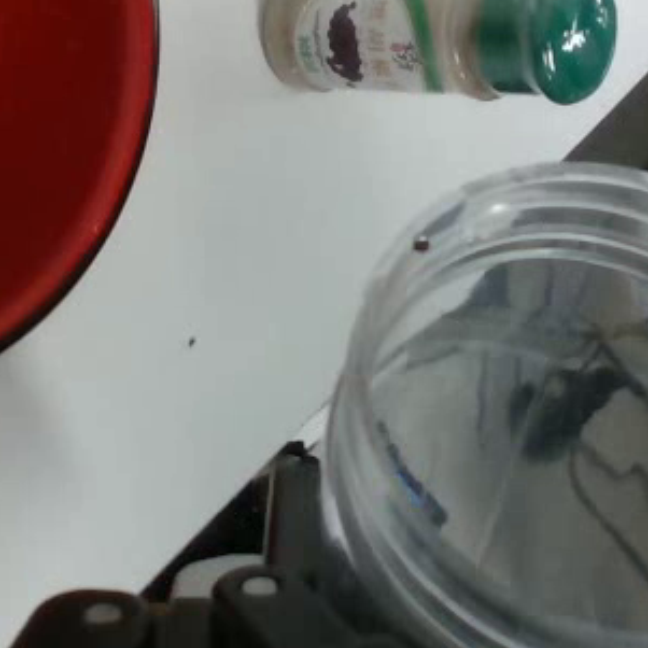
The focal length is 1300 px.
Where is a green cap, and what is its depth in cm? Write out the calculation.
Position in the image: (545, 20)
Edges: (479, 13), (615, 40)
Apparent span = √((615 - 479)² + (40 - 13)²) = 139 px
Actual span ≈ 3.7 cm
Depth = focal length · actual span / apparent span = 1300 · 3.7 / 139 = 34.6 cm
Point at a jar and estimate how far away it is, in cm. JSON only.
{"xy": [487, 29], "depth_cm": 34.3}
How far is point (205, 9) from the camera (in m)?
0.381
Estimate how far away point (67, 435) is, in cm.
37.0
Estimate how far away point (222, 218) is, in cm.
39.9
